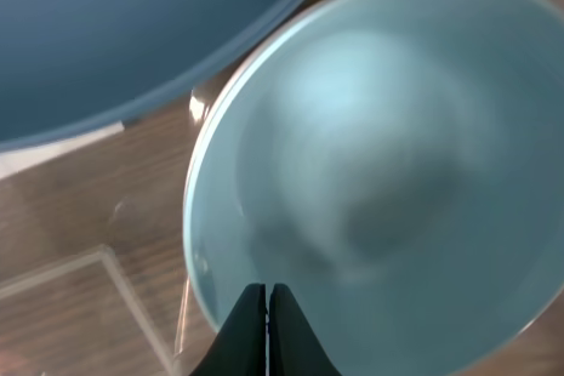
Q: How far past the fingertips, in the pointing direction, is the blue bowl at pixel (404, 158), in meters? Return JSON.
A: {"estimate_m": 0.072}
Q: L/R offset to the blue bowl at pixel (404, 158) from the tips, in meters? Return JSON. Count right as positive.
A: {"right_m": 0.054}
